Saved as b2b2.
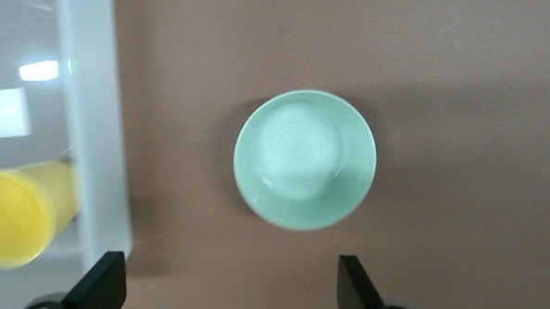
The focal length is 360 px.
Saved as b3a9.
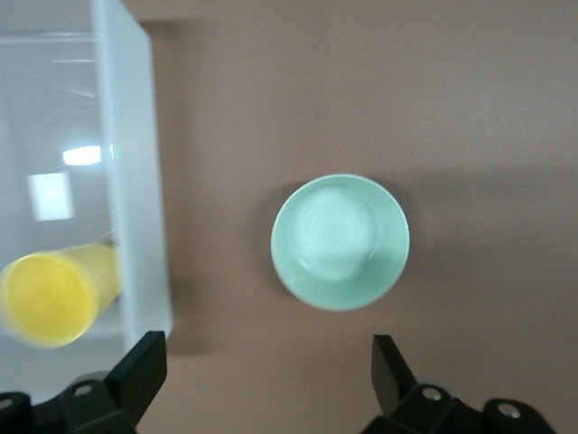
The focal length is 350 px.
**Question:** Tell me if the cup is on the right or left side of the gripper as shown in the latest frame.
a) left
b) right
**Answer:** a

